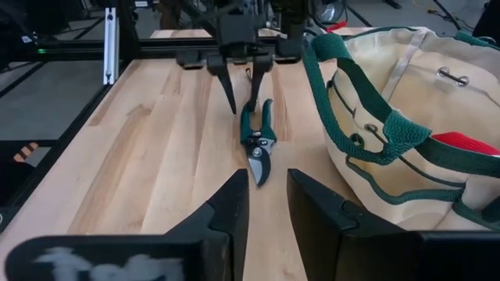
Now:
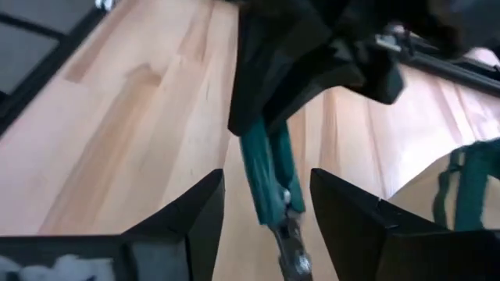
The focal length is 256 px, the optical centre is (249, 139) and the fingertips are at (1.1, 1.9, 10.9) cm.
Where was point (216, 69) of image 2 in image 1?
[188, 97]
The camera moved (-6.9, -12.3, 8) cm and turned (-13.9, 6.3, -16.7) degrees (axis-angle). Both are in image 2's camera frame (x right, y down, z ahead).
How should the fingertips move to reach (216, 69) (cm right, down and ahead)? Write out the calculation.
In image 1: (188, 97)
Lens distortion: small
Corrected for the turn = (188, 97) rotated by (13.9, -6.3, 16.7) degrees = (177, 5)
Shift in y = 5 - 69 = -64 px
Pixels from centre = 5 - 139 = -134 px
Depth = (focal length × move down - pixels from centre × move ahead) / shift = (256 × (-12.3) - (-134) × 8) / (-64) = (-3148.8 - (-1072)) / (-64) = -2076.8 / (-64) = 32.5 cm
Right of the camera = (x - centre x) × depth / focal length = (216 - 249) × 32.5 / 256 = -4.2 cm
Down from the camera = (y - centre y) × depth / focal length = (69 - 139) × 32.5 / 256 = -8.9 cm
Offset = (right, down, depth) - fingertips = (-4.2, -8.9, 32.5) - (1.1, 1.9, 10.9) = (-5.3, -10.8, 21.6) cm
Is that point where the fingertips would close? no
